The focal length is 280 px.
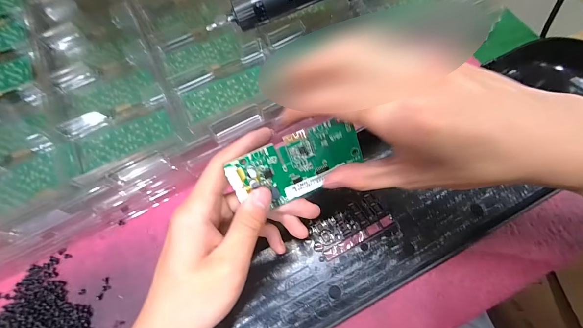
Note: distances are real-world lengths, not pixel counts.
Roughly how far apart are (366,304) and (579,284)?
384 millimetres

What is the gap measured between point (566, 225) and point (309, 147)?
0.886ft

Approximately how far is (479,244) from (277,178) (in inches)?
8.32

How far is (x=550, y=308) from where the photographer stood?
1.638 feet

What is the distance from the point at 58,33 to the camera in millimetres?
353

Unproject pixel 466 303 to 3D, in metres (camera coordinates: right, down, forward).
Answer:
(0.157, 0.125, 0.254)

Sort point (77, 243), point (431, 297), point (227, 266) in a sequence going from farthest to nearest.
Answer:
point (77, 243)
point (431, 297)
point (227, 266)

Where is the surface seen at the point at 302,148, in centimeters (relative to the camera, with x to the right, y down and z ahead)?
(0.7, -1.1, 19.8)

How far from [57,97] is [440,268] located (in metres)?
0.44

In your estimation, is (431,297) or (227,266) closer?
(227,266)

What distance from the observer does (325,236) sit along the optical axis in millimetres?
282

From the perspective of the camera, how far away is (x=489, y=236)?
0.27m

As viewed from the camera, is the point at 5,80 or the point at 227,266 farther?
the point at 5,80

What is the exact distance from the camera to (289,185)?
207mm

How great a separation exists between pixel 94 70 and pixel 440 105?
0.38 m

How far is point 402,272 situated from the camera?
0.27 metres

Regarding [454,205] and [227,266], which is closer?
[227,266]

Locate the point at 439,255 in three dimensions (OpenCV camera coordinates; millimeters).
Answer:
(140, 87, 268)

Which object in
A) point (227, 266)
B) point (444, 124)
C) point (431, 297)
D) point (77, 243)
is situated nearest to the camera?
point (444, 124)

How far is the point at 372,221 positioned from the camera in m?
0.28

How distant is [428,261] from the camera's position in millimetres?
267

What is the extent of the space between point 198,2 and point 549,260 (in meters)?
0.49

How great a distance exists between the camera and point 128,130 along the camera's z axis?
30.9 cm
